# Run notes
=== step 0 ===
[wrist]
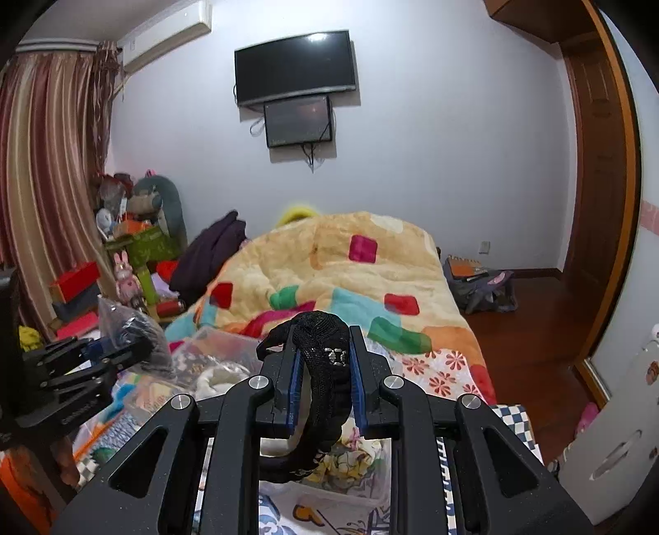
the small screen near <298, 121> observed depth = 1.28m
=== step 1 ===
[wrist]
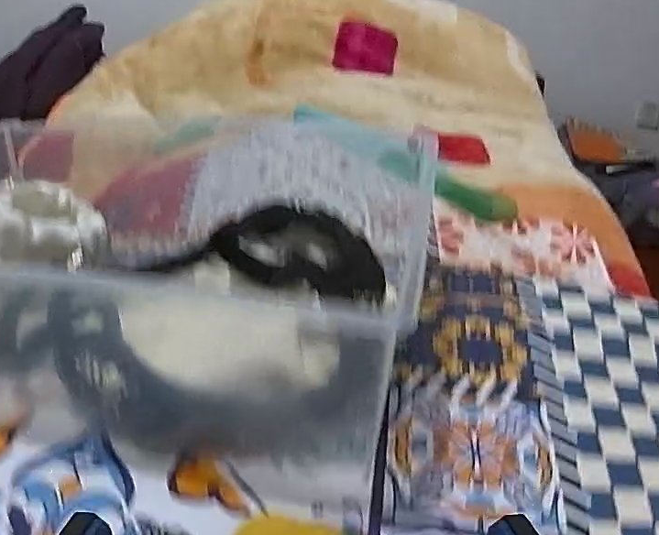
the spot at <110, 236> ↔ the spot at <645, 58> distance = 1.72m
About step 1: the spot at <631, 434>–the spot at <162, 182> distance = 0.27m
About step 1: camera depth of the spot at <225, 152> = 0.31m
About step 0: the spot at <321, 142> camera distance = 1.39m
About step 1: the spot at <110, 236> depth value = 0.32m
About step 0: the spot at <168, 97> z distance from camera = 1.29m
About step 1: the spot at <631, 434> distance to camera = 0.20m
